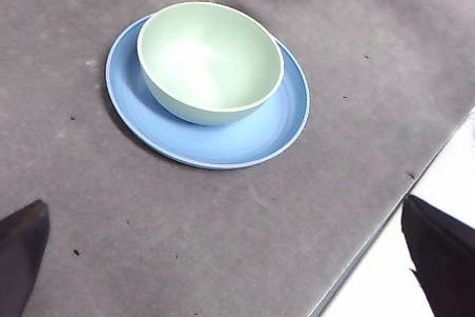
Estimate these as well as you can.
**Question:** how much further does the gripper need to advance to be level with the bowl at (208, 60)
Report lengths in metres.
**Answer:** Looks like 0.376 m.

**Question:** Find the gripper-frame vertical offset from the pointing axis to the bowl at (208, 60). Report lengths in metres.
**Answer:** Move the gripper 0.068 m down.

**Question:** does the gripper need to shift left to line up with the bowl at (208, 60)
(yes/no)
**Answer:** Yes

